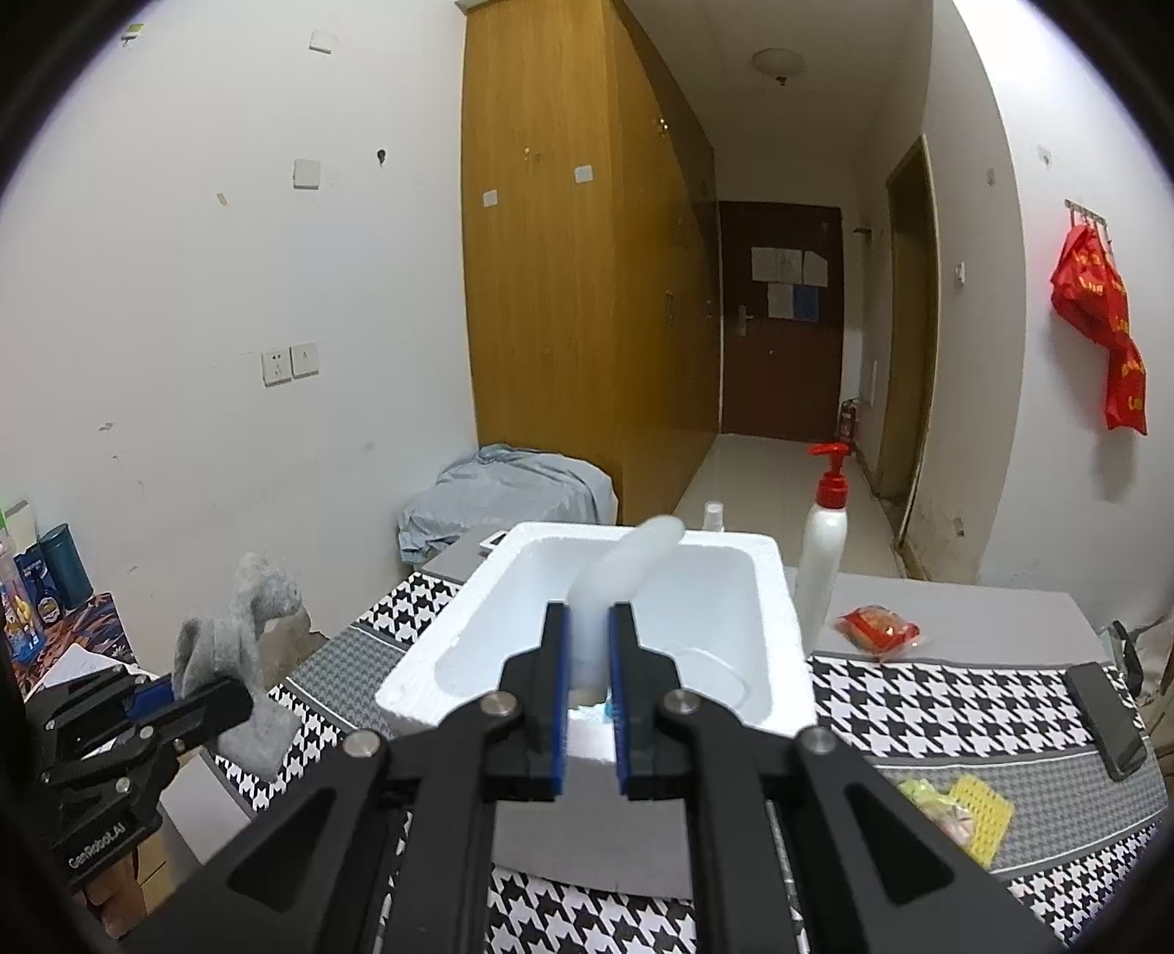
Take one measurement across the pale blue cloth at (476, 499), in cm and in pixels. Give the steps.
Physical size ~ 68.3 cm
Edges: (401, 515), (606, 474)
Size in the image = sqrt((606 - 401)**2 + (515 - 474)**2) = 209 px
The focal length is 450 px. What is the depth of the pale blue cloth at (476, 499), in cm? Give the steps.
Depth = focal length * physical size / size in the image = 450 * 68.3 / 209 = 147.1 cm
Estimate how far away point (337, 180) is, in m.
0.883
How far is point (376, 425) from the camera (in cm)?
125.0
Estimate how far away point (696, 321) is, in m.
2.554
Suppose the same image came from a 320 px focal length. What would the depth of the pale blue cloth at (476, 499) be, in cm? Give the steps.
Depth = focal length * physical size / size in the image = 320 * 68.3 / 209 = 104.6 cm
